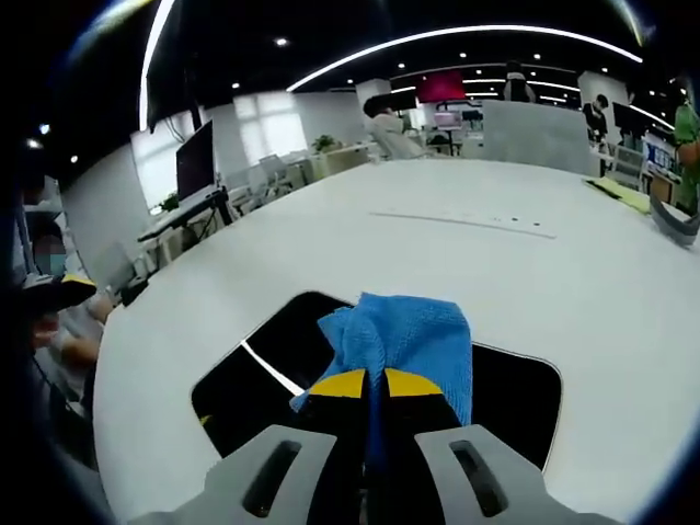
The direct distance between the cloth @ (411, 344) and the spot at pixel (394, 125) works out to 6.6 feet.
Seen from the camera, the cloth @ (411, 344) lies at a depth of 0.4 feet.
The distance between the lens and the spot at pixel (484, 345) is 0.4 feet.
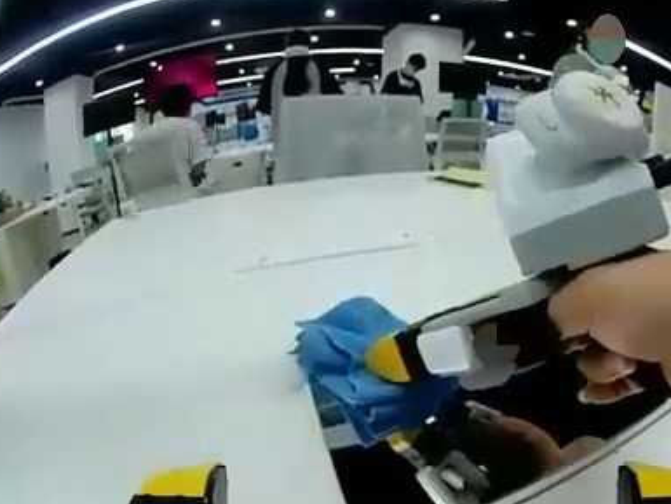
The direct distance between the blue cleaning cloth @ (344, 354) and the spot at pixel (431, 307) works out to 0.4 feet.
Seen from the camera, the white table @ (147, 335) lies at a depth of 1.1 feet.
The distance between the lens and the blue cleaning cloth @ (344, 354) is 0.7 feet.
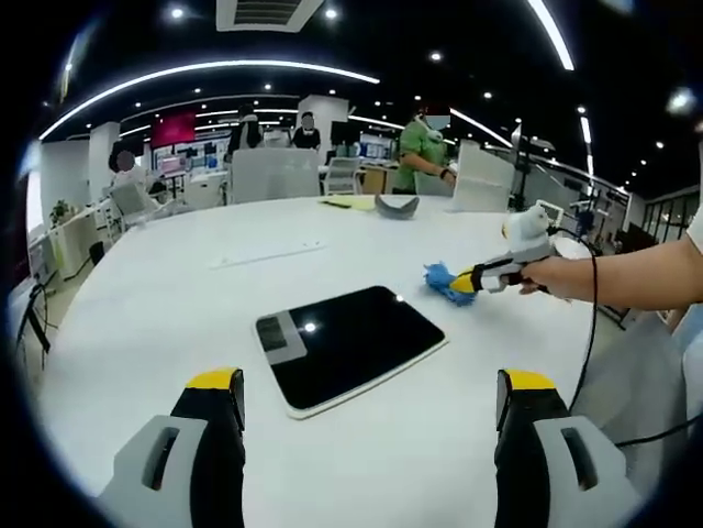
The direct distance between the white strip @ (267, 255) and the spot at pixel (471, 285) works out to 1.4 feet.
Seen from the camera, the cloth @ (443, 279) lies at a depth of 1.3 feet.
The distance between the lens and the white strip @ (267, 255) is 1.6 feet.
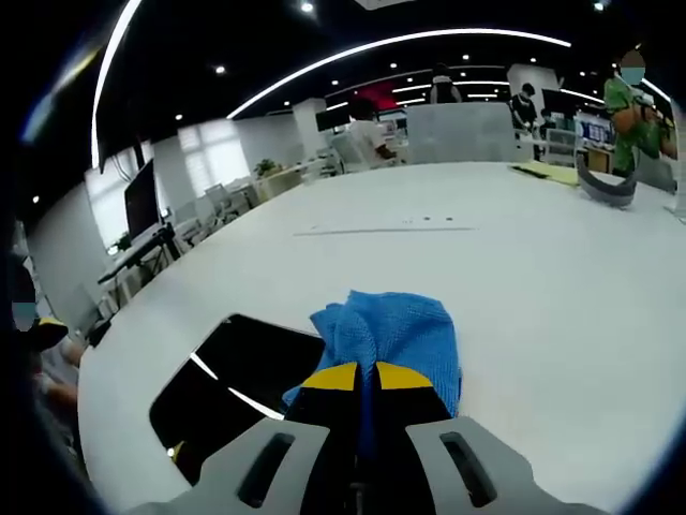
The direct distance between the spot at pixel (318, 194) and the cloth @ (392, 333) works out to 2.1 feet.
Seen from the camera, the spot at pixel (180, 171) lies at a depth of 10.2 feet.
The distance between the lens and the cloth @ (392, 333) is 0.4 feet.
